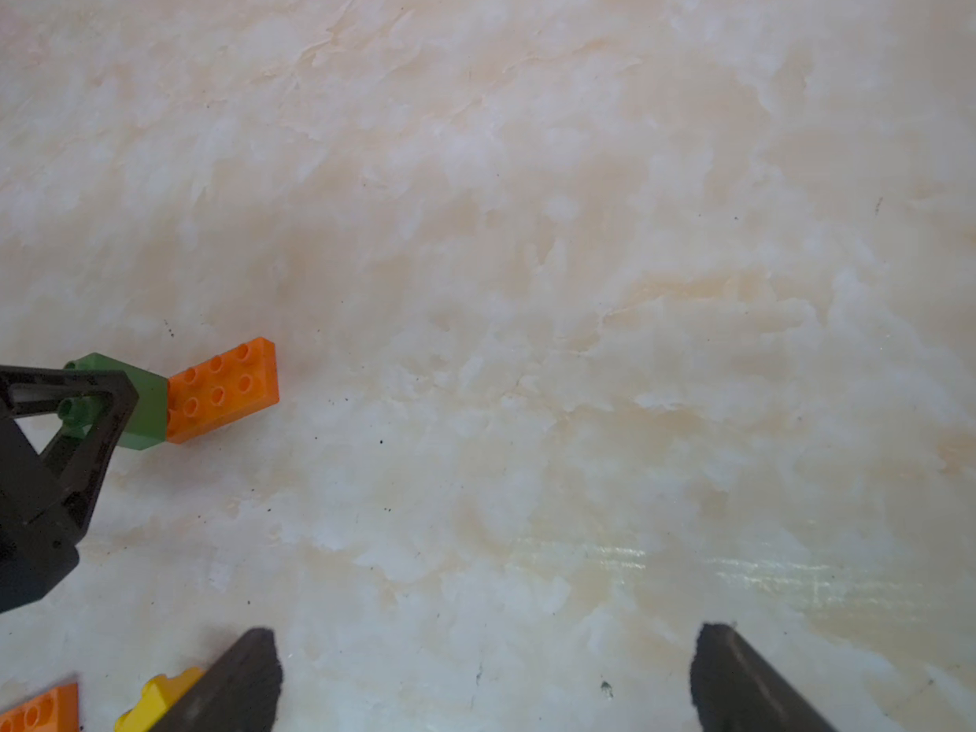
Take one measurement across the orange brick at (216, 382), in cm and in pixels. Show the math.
True span ≈ 3.3 cm
Opposite edges: (207, 360), (232, 421)
Span in pixels = √((232 − 207)² + (421 − 360)²) = 66 px
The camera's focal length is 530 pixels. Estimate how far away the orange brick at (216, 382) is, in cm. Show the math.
Depth = focal length × true span / span in pixels = 530 × 3.3 / 66 = 26.5 cm
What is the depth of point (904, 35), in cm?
21.8
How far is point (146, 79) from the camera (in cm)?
39.1
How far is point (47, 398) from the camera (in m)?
0.19
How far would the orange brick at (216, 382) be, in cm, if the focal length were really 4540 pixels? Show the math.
Depth = focal length × true span / span in pixels = 4540 × 3.3 / 66 = 227.0 cm
